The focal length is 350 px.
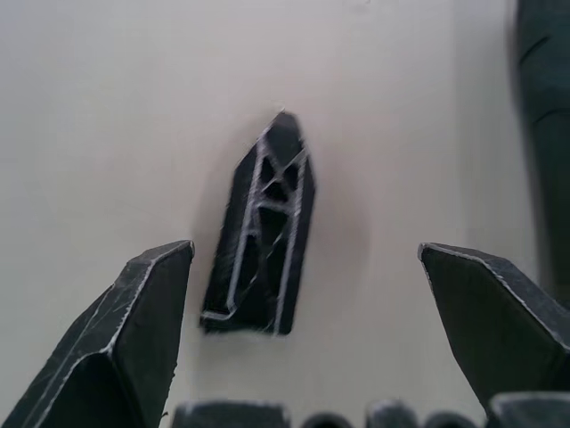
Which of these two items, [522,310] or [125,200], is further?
[125,200]

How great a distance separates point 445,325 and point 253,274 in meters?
0.05

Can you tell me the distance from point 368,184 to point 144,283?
87 millimetres

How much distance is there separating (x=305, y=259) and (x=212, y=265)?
0.103 ft

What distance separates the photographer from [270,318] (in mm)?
104

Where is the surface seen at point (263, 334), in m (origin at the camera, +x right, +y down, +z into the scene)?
(-0.007, 0.039, 0.112)

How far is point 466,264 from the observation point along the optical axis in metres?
0.08

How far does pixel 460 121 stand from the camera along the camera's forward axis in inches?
5.52

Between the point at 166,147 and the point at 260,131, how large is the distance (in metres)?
0.03

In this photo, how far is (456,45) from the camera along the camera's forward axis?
148mm

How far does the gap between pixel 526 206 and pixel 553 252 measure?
0.02 meters

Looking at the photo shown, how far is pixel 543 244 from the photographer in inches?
5.21

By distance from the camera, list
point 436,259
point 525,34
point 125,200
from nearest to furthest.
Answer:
point 436,259 < point 125,200 < point 525,34

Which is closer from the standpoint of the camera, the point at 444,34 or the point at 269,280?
the point at 269,280

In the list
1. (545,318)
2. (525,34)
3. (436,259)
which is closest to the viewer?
(545,318)

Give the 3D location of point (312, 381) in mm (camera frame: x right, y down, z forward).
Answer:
(8, 53, 108)

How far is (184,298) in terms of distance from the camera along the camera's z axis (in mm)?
106

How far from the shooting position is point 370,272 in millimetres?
119

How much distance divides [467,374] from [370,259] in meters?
0.05

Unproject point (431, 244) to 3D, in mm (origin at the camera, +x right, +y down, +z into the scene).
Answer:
(42, 9, 101)

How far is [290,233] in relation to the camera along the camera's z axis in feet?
0.36

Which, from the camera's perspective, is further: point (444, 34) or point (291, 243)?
point (444, 34)

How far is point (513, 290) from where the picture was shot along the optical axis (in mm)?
66
